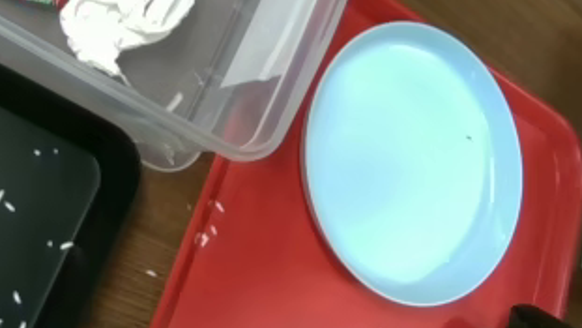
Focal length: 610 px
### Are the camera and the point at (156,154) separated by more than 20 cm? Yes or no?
yes

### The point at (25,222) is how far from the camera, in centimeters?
29.7 cm.

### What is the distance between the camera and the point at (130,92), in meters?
I'd estimate 0.229 m.

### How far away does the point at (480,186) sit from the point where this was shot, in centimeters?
I'd estimate 45.9 cm.

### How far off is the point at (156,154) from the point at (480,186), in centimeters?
Roughly 24.5 cm in a straight line.

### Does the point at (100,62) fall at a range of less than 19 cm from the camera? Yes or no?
no

